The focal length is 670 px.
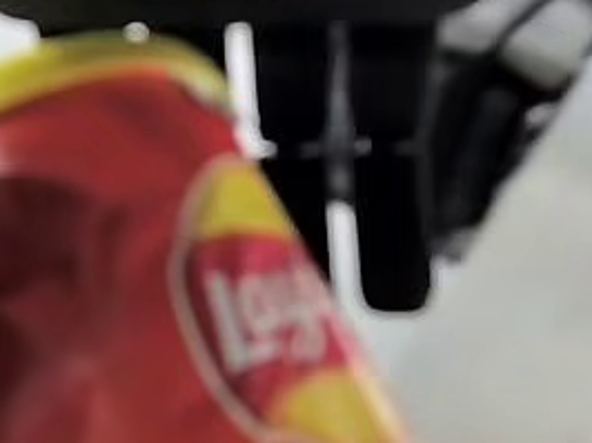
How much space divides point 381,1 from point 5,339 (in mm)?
57

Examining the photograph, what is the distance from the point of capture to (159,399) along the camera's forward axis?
0.247 feet

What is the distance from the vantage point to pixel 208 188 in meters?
0.084

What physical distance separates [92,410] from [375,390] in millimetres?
36

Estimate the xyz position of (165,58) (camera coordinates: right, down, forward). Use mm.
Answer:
(-18, -22, 89)

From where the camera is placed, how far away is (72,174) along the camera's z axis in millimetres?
80

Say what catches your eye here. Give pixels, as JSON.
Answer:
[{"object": "red can", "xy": [170, 439]}]

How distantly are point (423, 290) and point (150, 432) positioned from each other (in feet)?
0.234

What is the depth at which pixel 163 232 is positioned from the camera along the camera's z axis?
8.0 centimetres

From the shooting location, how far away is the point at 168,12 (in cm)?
7.2

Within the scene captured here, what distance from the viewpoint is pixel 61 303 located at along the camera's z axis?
0.252 ft

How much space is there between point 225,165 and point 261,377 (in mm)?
26

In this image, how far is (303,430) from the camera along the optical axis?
0.080m

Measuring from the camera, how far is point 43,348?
75mm

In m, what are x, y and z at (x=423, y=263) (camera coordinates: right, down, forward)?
(0.025, 0.008, 0.132)
